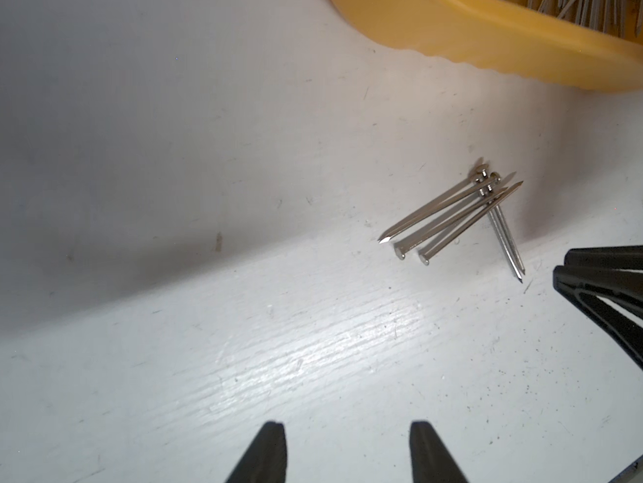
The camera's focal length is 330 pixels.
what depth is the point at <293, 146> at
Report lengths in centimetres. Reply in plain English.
The estimated depth of the point at <293, 146> from the camera is 14.8cm.
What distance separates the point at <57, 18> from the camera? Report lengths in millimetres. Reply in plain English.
The point at <57, 18> has a depth from the camera of 120mm.
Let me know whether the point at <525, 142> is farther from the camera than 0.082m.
yep
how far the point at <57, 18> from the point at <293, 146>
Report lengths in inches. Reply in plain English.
The point at <293, 146> lies at a distance from the point at <57, 18> of about 3.4in.
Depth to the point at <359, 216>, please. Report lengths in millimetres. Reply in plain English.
The range from the camera to the point at <359, 216> is 161mm.
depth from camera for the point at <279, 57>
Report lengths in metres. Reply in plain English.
The distance between the lens and the point at <279, 57> is 0.141m.
